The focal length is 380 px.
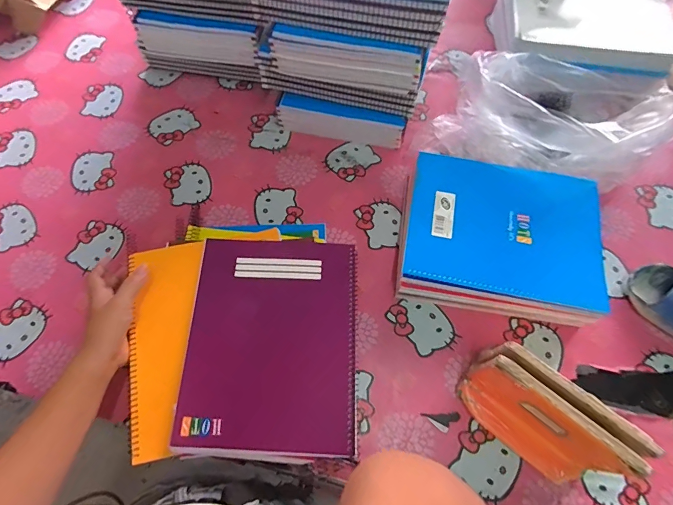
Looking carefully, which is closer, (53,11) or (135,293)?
(135,293)

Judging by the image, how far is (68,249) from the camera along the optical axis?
1.836 ft

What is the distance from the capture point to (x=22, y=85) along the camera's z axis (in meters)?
0.691

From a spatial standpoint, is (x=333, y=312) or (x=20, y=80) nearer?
(x=333, y=312)

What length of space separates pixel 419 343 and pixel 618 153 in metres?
0.384

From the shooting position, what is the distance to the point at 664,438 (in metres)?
0.486

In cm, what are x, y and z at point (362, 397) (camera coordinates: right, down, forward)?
(3.1, 18.5, 49.2)

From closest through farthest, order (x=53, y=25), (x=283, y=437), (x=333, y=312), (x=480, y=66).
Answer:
(x=283, y=437) < (x=333, y=312) < (x=480, y=66) < (x=53, y=25)

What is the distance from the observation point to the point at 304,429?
1.380ft

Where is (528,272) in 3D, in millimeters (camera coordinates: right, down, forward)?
(243, 26, 503)

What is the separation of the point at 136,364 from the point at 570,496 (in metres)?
0.523

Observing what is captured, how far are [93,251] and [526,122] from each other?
0.675m

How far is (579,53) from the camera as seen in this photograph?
626mm

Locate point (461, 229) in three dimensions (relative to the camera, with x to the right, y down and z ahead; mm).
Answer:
(169, -31, 533)

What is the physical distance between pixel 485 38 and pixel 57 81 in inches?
33.45

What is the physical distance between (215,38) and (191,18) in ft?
0.149

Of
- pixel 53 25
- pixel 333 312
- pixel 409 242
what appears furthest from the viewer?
pixel 53 25

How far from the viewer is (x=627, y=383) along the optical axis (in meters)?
0.509

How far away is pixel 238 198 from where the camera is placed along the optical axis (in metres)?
0.608

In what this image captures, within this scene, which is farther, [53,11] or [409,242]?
[53,11]

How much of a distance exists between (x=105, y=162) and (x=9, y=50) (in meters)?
0.371

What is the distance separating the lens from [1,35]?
2.466 ft

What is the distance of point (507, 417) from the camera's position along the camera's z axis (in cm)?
45.6
